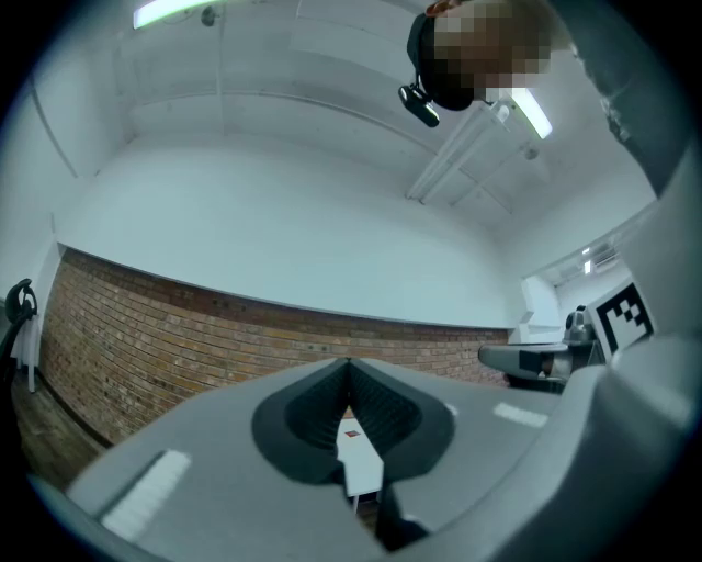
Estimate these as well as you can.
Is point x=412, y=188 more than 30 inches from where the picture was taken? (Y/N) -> Y
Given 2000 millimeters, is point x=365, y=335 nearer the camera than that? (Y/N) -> Y
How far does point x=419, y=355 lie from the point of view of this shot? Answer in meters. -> The depth is 1.101 meters.
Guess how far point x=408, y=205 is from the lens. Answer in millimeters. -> 1505 millimeters, roughly.
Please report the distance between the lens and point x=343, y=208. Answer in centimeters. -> About 119.1 centimeters from the camera.
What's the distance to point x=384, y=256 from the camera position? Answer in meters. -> 1.149 meters, roughly.
